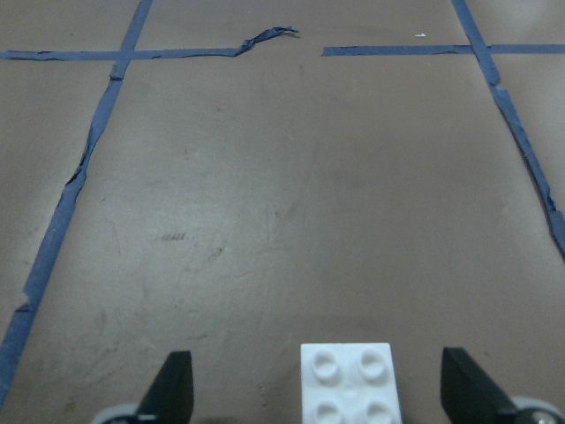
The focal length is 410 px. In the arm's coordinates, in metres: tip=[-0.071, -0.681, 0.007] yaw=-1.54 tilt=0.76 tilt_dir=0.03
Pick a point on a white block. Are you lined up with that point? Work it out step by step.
White block: pixel (348, 377)
Going straight down, the gripper lands at: (314, 360)
Offset right in the image ≈ 0.010 m
Offset up in the image ≈ -0.011 m
Image right, in the arm's axes = (cos(yaw), sin(yaw)) = (cos(-1.54), sin(-1.54)) = (0.031, -1.000)
Image up, in the arm's axes = (-sin(yaw), cos(yaw)) = (1.000, 0.031)
Move = offset right × image right + offset up × image up = 0.010 × (0.031, -1.000) + (-0.011) × (1.000, 0.031) = (-0.011, -0.010) m
New position = tip + move = (-0.071, -0.681) + (-0.011, -0.010) = (-0.082, -0.691) m
Distance to move = √((-0.011)² + (-0.010)²) = 0.015 m
Lined up (within 0.02 m)? 0.015 < 0.02, so yes
